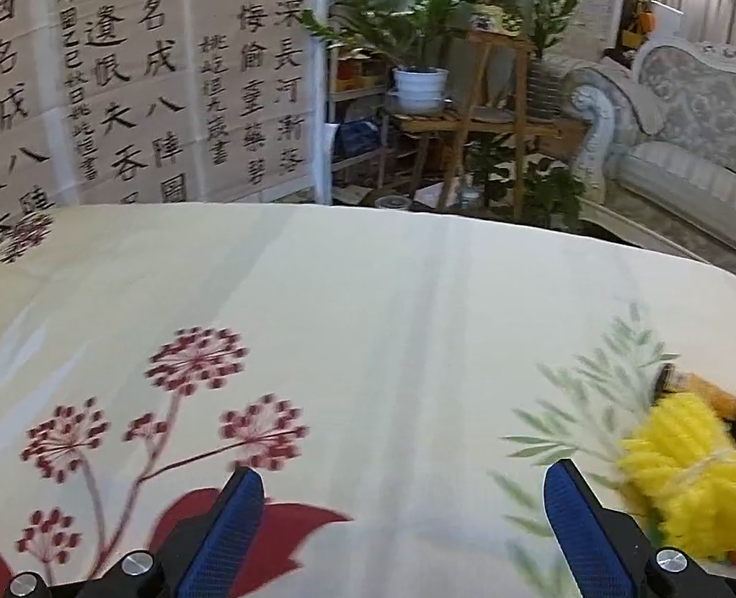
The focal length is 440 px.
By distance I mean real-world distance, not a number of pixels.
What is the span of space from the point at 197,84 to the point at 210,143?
146mm

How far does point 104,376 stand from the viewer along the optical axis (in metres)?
0.216

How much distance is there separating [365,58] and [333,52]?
231 millimetres

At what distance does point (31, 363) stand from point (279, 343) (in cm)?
17.0

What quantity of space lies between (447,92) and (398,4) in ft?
1.058

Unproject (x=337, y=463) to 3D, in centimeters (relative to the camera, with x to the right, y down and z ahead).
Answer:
(-1.4, 7.0, 17.9)

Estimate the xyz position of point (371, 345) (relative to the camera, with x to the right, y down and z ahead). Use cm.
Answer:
(0.2, 2.5, 24.1)

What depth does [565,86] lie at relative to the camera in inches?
57.44

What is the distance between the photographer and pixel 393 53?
1171mm

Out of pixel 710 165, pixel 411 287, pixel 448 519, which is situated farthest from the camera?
pixel 710 165

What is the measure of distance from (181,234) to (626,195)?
160.5 cm

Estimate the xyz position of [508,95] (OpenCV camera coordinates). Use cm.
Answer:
(43.3, -67.0, 127.2)

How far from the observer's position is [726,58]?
1.388 meters

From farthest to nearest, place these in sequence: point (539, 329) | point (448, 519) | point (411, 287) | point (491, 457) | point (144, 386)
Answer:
point (411, 287), point (539, 329), point (144, 386), point (491, 457), point (448, 519)

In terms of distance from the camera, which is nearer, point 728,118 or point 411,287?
point 411,287

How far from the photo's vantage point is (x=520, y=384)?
0.219 metres

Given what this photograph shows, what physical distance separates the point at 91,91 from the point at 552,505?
0.924 metres

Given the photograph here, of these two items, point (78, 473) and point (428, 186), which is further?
point (428, 186)

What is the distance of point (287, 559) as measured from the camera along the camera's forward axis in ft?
0.470

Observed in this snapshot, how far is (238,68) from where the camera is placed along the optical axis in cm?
85.7

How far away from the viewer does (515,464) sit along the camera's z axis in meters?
0.179

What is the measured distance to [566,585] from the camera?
131 mm
